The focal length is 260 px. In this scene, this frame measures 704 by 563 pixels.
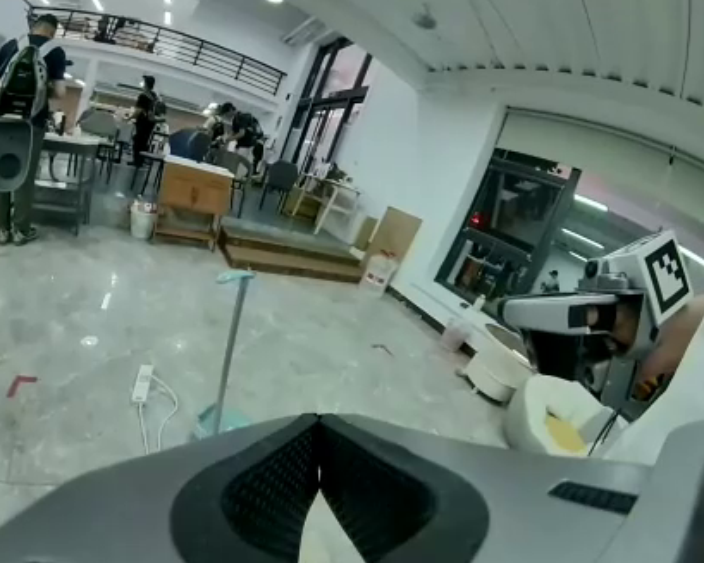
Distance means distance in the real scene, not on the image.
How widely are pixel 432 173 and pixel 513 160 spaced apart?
34.09 inches

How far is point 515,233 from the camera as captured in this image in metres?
2.407

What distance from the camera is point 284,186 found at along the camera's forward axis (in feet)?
9.746

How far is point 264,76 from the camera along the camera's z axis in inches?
175.61

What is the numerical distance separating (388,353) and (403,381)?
0.190 meters

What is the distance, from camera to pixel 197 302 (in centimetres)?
115.9

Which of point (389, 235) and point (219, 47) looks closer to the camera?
point (389, 235)

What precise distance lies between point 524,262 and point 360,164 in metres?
2.561

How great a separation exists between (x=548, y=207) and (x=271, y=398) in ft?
8.907

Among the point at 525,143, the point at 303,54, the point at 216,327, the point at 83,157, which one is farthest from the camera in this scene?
the point at 303,54

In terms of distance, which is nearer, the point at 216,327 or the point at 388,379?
the point at 216,327

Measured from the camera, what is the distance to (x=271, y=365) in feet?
3.539

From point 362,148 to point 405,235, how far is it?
6.243 feet

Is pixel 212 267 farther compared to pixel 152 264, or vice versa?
pixel 212 267

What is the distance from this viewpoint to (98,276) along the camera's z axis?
3.154 ft

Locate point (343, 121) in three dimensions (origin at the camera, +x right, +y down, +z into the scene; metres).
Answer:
(-0.084, -2.664, 3.945)

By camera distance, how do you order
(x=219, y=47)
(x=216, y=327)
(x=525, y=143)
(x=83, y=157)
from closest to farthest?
(x=216, y=327), (x=83, y=157), (x=525, y=143), (x=219, y=47)

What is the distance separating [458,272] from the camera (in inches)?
104.57

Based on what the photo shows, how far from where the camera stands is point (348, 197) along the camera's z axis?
308.1 cm

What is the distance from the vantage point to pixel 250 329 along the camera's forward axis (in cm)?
118.4

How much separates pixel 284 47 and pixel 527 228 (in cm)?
587.2

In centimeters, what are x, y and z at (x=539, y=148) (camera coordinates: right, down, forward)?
(181.3, -123.7, 209.7)

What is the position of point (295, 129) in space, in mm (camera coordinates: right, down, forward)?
(-999, -2857, 4391)
